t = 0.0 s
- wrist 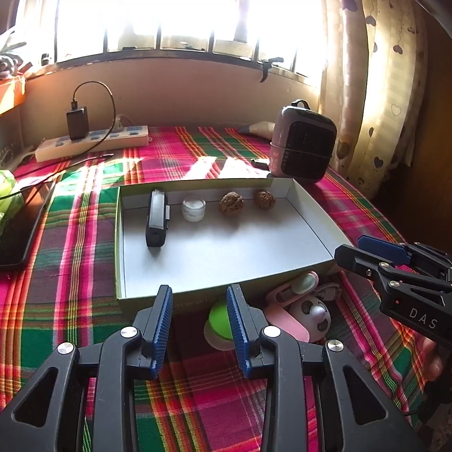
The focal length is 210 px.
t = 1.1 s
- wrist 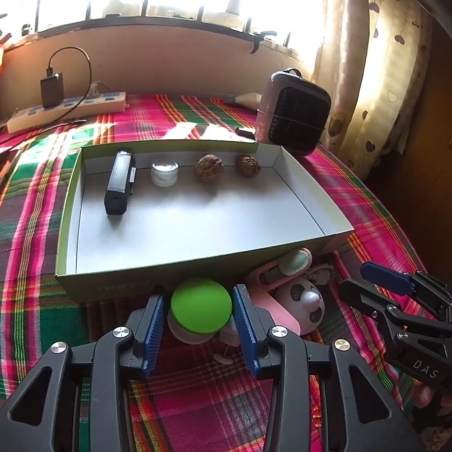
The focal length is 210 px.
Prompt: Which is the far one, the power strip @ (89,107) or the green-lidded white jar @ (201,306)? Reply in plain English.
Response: Comparing the power strip @ (89,107) with the green-lidded white jar @ (201,306), the object at greater depth is the power strip.

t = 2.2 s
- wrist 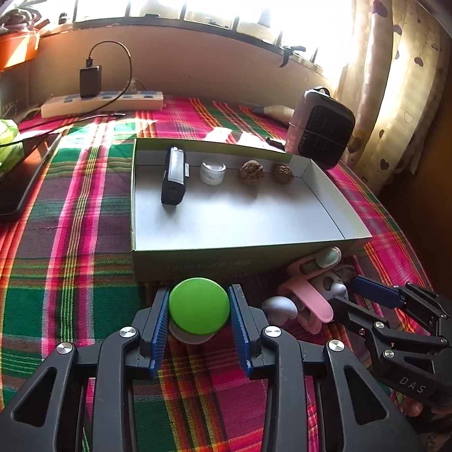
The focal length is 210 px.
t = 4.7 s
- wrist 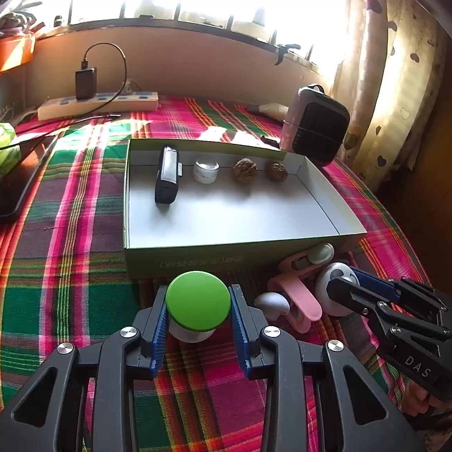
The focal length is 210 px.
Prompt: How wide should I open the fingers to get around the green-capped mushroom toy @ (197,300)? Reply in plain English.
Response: The breadth of the green-capped mushroom toy @ (197,300) is about 0.032 m.

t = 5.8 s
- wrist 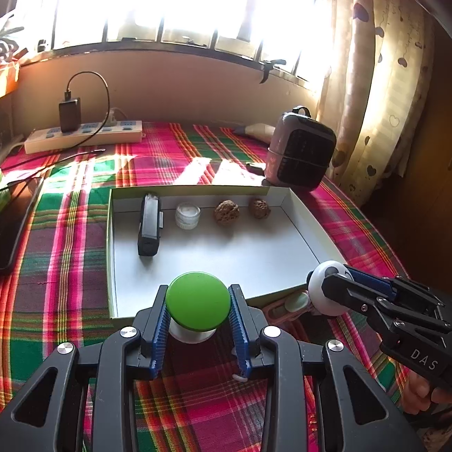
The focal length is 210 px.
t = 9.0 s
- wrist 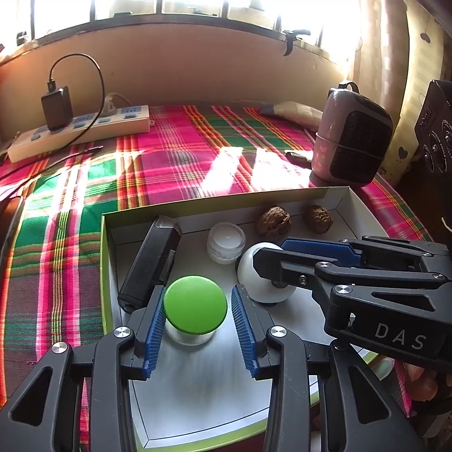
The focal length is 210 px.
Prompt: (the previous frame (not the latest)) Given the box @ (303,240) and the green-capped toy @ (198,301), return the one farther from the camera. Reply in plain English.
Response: Of the box @ (303,240) and the green-capped toy @ (198,301), the camera is farther from the box.

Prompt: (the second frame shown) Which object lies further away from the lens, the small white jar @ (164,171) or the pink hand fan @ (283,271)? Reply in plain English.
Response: Of the small white jar @ (164,171) and the pink hand fan @ (283,271), the camera is farther from the small white jar.

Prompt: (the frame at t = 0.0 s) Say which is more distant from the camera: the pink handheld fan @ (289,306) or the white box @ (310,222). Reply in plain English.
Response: Checking the pink handheld fan @ (289,306) against the white box @ (310,222), the farther from the camera turns out to be the white box.

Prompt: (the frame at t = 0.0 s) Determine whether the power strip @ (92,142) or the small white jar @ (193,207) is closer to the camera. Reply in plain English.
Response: Between the small white jar @ (193,207) and the power strip @ (92,142), the nearer to the camera turns out to be the small white jar.

